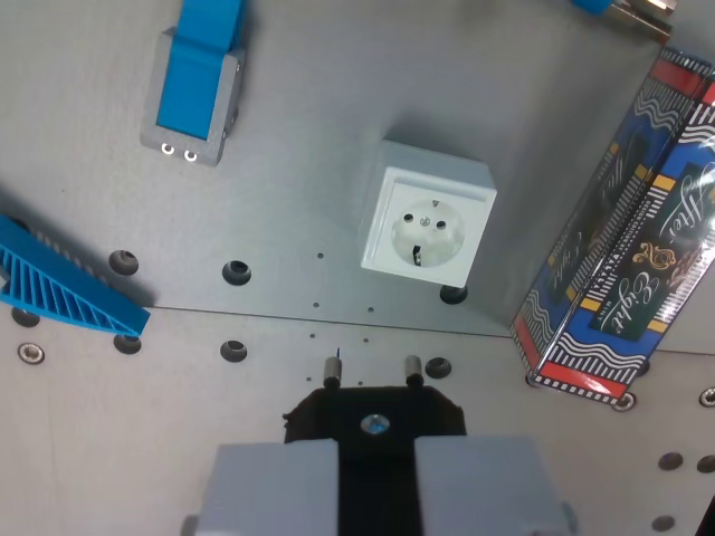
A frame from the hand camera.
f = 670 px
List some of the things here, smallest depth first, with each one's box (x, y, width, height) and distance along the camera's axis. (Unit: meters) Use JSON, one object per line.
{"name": "blue plastic part", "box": [158, 0, 88, 140], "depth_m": 0.329}
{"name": "blue and gray clamp", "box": [140, 0, 106, 165], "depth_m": 0.339}
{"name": "white power socket", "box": [361, 142, 135, 145], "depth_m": 0.376}
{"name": "blue plastic part", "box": [0, 216, 150, 121], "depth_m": 0.392}

